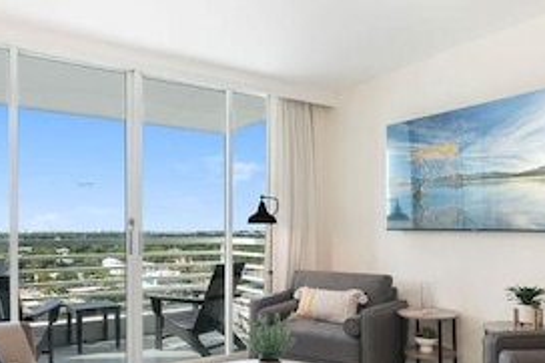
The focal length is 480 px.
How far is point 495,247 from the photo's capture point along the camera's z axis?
3316 millimetres

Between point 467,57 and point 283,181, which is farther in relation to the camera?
point 283,181

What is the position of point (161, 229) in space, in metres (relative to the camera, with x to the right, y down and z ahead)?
(-0.91, 0.40, 3.71)

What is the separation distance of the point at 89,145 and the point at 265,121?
62.4 inches

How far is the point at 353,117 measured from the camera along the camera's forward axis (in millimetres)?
4492

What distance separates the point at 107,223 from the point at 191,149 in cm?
96

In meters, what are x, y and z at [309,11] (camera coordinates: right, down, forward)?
(0.19, -0.99, 3.02)

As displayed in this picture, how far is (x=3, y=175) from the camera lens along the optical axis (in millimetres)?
3059

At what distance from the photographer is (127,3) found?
283cm

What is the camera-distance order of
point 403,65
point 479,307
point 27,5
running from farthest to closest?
point 403,65 > point 479,307 > point 27,5

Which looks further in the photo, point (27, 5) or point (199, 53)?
point (199, 53)

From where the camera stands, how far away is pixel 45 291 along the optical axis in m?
3.20

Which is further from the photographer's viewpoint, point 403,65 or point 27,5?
point 403,65

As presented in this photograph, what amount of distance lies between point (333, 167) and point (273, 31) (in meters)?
1.71

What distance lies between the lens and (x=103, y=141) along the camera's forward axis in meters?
3.55

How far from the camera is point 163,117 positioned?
12.6 feet

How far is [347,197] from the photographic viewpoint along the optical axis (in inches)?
176

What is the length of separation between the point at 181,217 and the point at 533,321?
2536 millimetres

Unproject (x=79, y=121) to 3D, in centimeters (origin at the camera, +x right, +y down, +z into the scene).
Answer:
(-146, -43, 349)

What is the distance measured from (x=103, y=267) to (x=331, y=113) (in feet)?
8.41

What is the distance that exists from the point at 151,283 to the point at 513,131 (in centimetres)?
274

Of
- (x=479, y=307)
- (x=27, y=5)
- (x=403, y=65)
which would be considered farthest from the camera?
(x=403, y=65)

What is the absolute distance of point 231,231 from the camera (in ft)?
13.5
